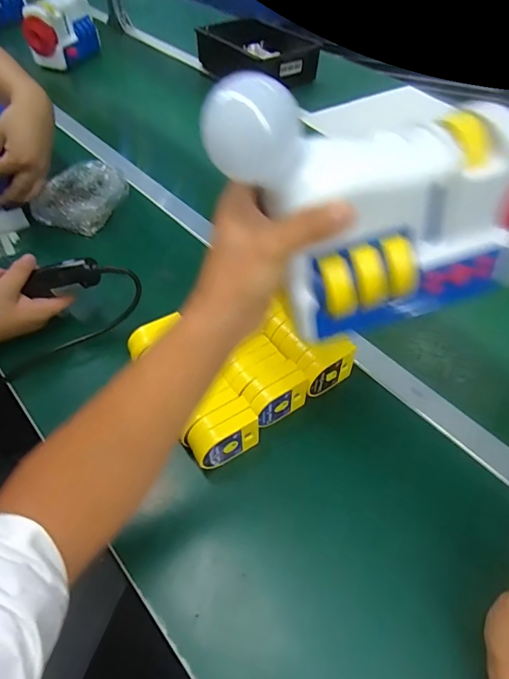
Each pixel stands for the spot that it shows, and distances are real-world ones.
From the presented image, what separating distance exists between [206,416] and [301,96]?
3.236ft

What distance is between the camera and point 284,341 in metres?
0.510

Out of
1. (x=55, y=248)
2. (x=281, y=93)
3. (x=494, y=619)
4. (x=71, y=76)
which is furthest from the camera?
(x=71, y=76)

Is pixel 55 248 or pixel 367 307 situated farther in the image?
pixel 55 248

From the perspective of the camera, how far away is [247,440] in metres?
0.467

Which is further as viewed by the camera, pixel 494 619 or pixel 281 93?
pixel 494 619

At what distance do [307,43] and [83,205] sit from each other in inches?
30.59

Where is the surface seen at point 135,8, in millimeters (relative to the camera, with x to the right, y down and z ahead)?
(-437, -1214, 1589)

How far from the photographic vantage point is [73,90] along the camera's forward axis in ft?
3.823

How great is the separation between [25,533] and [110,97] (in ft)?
4.227

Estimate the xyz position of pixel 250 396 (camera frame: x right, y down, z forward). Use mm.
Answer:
(-5, 62, 468)

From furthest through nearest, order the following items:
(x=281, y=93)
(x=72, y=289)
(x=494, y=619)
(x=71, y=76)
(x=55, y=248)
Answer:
(x=71, y=76) > (x=55, y=248) > (x=72, y=289) > (x=494, y=619) > (x=281, y=93)

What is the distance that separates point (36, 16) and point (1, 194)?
2.146ft

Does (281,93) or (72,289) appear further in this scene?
(72,289)

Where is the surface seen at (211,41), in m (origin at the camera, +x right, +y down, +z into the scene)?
(-0.109, -0.757, 1.098)

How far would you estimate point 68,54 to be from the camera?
1097 mm

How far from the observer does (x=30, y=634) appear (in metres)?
0.245

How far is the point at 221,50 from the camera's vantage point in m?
1.102

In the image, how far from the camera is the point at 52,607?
272 millimetres

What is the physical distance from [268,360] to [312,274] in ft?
0.643

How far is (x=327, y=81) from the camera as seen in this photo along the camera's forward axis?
110.5 cm

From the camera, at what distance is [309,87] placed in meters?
1.104

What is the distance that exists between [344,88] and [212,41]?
359 millimetres
